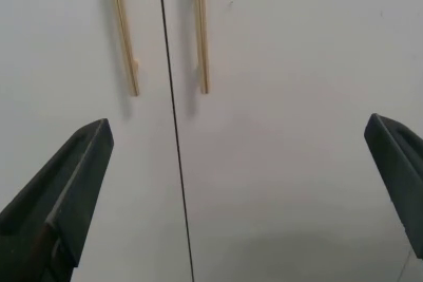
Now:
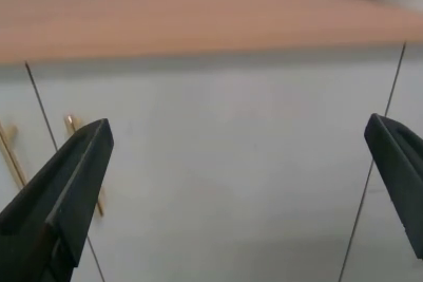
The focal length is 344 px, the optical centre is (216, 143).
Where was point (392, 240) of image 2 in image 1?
out of view
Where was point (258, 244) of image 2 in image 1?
[366, 149]
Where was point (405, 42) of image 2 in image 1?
out of view
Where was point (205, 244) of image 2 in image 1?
[309, 147]
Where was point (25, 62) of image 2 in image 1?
out of view
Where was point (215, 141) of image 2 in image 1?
out of view
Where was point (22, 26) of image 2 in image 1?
out of view
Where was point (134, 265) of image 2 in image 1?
[225, 175]
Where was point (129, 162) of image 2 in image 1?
[255, 23]
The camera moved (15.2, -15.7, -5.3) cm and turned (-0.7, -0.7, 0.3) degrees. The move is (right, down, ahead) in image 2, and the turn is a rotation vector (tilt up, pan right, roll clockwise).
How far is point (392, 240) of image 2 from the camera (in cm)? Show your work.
Match in image 1: out of view, so can't triangulate
Estimated depth ≈ 54.6 cm
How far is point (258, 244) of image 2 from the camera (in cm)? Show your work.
Match in image 1: (366, 149)
Lens distortion: small
Without the rotation = (366, 149) rotated by (0.7, 0.7, -0.3) degrees = (371, 144)
Parallax in x = 371 − 258 = 113 px
Pixels from centre = 371 − 216 = 155 px
Depth = (focal length × move right − pixels from centre × move ahead) / parallax = (344 × 15.2 − 155 × (-5.3)) / 113 = (5228.8 − (-821.5)) / 113 = 6050.3 / 113 = 53.5 cm
